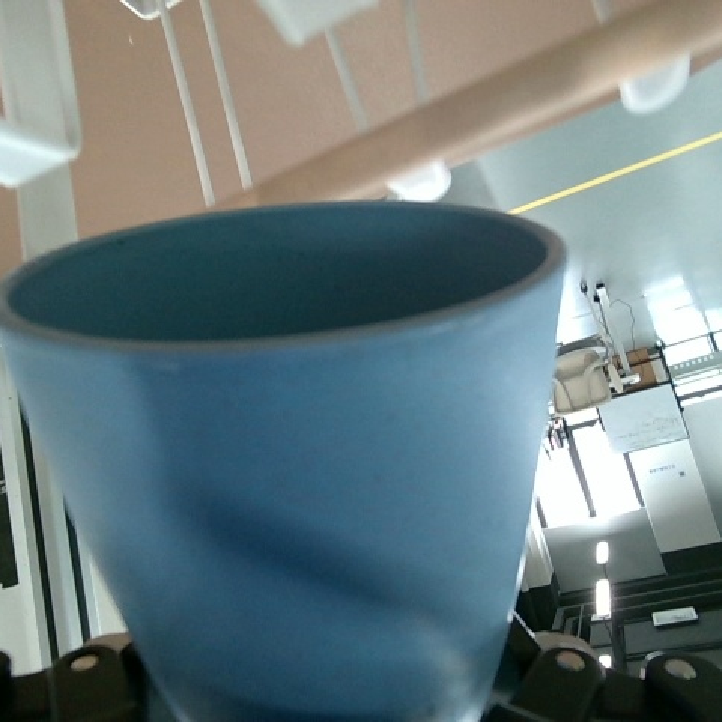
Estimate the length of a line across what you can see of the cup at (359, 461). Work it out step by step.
Actual size ≈ 6.6 cm
Edges: (53, 461), (536, 461)
Size in pixels = 536 - 53 = 483 px
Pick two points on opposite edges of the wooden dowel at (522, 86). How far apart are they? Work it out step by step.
Actual size ≈ 1.6 cm
Edges: (513, 63), (540, 130)
Size in pixels = √((540 - 513)² + (130 - 63)²) = 72 px
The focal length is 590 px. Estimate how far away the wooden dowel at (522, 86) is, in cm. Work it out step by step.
Distance = focal length · actual size / size in pixels = 590 · 1.6 / 72 = 13.1 cm
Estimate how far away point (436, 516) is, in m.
0.076
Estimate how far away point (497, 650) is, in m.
0.104
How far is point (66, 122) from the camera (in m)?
0.141
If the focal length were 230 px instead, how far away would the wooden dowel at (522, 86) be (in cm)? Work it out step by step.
Distance = focal length · actual size / size in pixels = 230 · 1.6 / 72 = 5.1 cm
